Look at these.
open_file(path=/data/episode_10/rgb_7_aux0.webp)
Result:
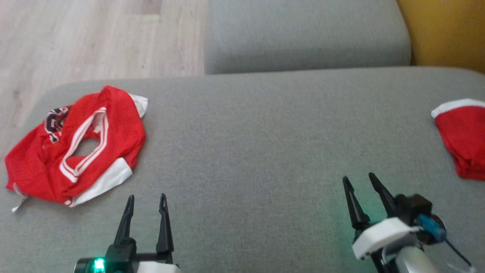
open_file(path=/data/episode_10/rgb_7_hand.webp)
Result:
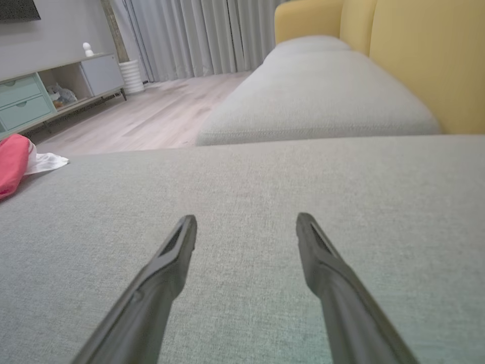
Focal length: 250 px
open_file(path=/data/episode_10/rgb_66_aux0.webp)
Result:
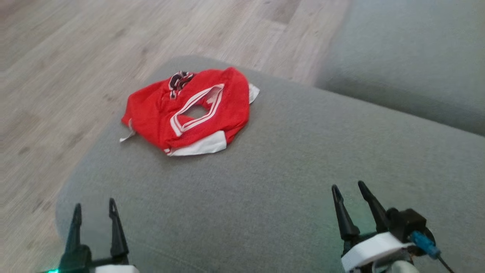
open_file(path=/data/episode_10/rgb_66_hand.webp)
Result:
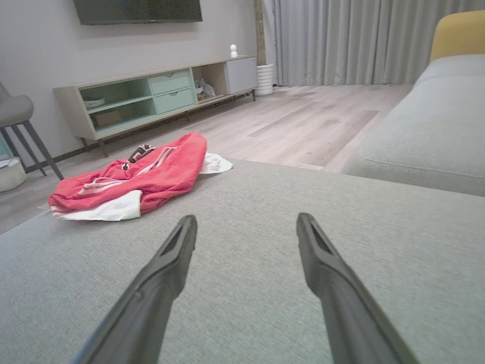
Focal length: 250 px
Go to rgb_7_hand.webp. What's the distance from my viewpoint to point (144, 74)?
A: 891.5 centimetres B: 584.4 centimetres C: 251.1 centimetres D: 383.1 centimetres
D
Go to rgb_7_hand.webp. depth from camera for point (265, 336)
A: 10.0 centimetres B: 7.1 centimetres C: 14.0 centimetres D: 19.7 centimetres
C
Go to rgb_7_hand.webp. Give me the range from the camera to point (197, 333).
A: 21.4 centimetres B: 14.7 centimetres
B
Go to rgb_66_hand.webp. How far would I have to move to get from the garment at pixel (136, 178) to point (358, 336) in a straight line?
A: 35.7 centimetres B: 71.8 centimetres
A
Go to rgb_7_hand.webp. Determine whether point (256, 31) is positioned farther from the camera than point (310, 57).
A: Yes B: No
A
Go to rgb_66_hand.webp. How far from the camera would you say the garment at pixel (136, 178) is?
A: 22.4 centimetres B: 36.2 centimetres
B
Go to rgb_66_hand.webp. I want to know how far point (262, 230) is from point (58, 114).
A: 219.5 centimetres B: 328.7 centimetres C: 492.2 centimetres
A
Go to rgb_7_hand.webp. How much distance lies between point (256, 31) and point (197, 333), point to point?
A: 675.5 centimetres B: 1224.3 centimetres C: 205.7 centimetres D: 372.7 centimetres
D
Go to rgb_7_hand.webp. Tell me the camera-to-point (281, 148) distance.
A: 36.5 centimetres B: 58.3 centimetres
A
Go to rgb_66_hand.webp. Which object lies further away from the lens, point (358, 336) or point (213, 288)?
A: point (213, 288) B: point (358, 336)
A
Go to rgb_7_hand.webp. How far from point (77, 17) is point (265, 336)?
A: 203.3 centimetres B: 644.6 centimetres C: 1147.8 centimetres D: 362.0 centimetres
D
